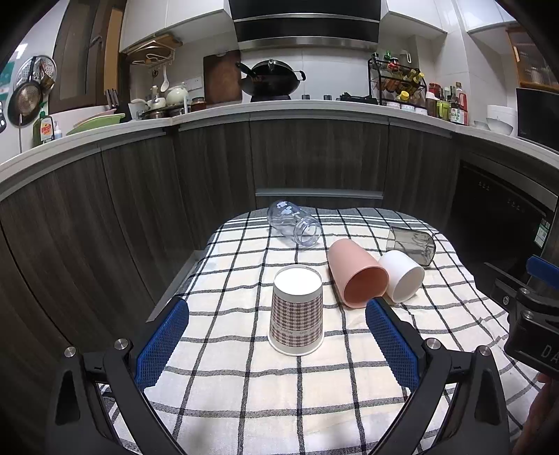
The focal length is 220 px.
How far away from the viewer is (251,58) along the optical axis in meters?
1.031

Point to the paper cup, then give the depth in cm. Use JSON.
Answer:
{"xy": [296, 315], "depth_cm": 20.2}

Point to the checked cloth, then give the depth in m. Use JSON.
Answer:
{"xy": [244, 385], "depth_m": 0.191}

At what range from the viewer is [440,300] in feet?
0.873

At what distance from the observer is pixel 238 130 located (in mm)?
804

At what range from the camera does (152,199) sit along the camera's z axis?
2.482ft

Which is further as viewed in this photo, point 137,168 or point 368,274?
point 137,168

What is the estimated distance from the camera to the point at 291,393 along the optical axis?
0.593 feet

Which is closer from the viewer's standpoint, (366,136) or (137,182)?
(137,182)

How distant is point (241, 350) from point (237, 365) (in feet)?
0.072

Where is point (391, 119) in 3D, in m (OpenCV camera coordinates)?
(0.475, -0.488, 0.694)

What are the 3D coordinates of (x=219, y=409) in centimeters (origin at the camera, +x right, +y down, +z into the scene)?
(-5.8, 17.4, 16.1)

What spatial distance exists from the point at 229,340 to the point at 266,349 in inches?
1.93

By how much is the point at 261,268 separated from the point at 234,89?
129.5cm

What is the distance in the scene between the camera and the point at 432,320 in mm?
239

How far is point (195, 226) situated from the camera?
41.78 inches

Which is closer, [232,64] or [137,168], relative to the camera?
[137,168]

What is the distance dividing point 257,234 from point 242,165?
1.685 feet

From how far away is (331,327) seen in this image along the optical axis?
258mm
